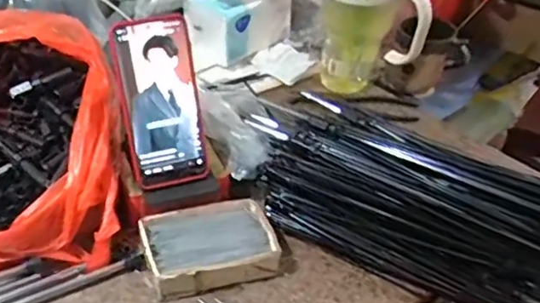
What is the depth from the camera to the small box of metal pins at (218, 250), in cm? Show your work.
Opposite edges: (146, 264), (277, 236)
Physical span across the view ~ 13.8 cm
Span in the image = sqrt((277 - 146)**2 + (264 - 236)**2) = 134 px
Focal length ~ 560 px
Distance from the camera = focal length * physical span / span in the image = 560 * 13.8 / 134 = 57.7 cm
